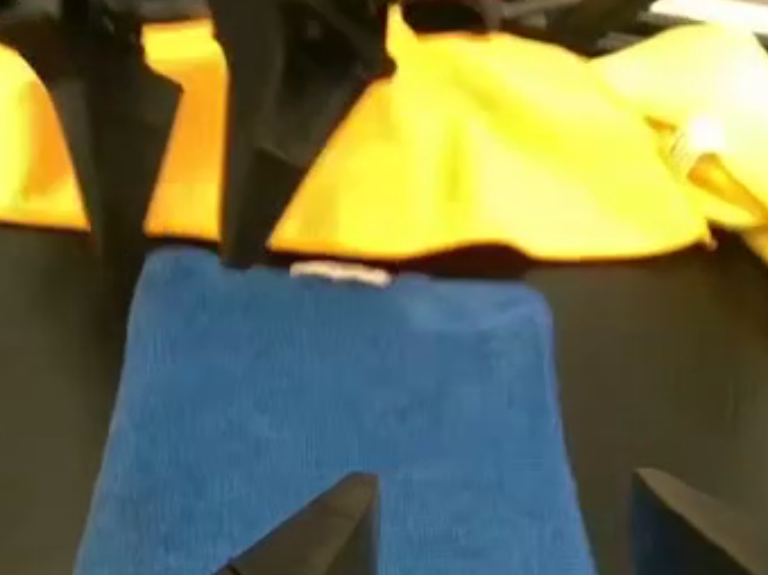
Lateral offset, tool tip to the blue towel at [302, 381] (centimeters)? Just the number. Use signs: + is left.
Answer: 5.6
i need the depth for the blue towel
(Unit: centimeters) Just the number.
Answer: 24.3
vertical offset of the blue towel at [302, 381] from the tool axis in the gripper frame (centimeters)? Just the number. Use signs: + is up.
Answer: -2.8
